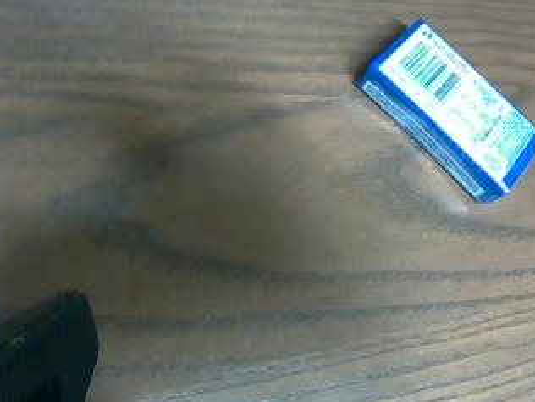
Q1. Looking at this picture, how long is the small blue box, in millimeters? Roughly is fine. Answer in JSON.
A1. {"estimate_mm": 75}

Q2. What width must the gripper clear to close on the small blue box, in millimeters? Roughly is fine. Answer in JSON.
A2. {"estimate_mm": 39}

